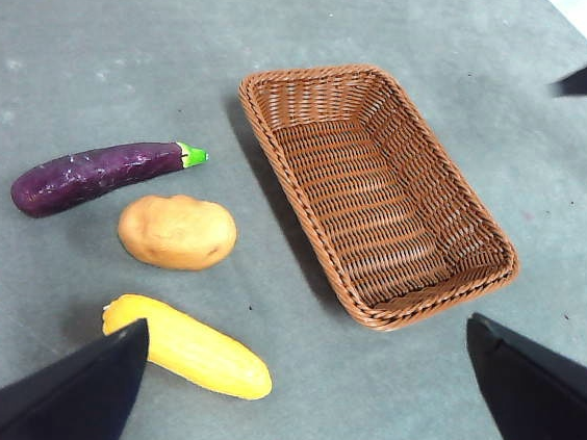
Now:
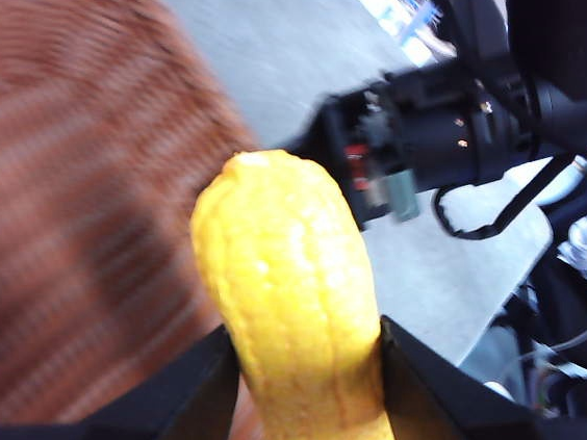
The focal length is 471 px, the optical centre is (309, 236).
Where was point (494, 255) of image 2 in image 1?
out of view
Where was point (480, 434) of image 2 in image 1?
on the gripper
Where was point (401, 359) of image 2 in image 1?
on the gripper
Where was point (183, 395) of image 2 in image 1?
on the gripper
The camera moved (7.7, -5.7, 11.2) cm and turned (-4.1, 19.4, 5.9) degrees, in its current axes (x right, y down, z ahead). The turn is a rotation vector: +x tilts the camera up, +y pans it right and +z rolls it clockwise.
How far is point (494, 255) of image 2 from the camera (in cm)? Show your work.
Match in image 1: out of view, so can't triangulate
Estimated depth ~ 67.4 cm
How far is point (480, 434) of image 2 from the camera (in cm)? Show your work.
Match in image 1: it moves with the camera, so can't triangulate
Estimated depth ~ 5.6 cm
